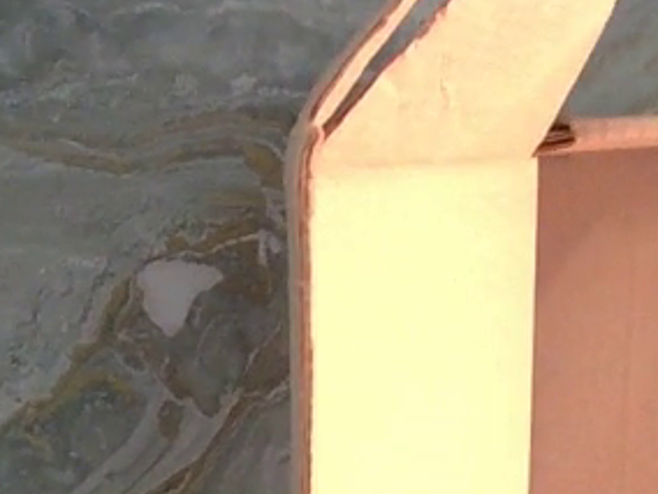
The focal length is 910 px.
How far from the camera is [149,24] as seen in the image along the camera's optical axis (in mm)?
241

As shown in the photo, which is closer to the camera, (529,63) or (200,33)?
(529,63)

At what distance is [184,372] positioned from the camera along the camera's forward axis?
239mm

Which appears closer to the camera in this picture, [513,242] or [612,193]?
[513,242]

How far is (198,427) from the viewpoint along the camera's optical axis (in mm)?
239

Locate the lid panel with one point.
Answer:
(418, 411)

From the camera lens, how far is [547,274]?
0.238m

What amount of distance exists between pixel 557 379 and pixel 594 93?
0.081 m

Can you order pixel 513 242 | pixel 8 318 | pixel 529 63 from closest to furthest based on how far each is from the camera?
pixel 529 63, pixel 513 242, pixel 8 318

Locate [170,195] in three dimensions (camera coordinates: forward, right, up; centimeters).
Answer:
(24.0, -4.2, 1.3)

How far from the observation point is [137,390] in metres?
0.237

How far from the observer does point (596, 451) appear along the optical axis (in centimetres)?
24.3

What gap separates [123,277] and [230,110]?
5.2 cm

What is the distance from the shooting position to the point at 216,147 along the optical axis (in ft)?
0.797

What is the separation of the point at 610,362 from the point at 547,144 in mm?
75

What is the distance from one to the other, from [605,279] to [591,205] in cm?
2.0

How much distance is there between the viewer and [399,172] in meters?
0.139

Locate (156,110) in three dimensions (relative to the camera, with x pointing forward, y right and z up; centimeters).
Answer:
(24.1, -4.5, 3.5)
